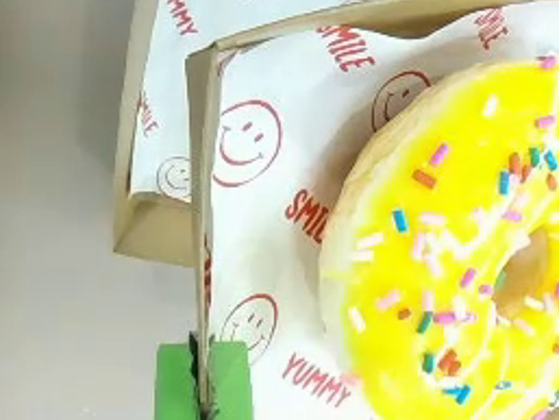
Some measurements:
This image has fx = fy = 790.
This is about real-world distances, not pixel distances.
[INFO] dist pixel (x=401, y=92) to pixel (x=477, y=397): 3.0 inches
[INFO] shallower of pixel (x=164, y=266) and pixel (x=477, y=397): pixel (x=477, y=397)
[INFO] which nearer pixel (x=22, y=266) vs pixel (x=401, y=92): pixel (x=401, y=92)
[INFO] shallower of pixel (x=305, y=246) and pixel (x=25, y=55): pixel (x=305, y=246)
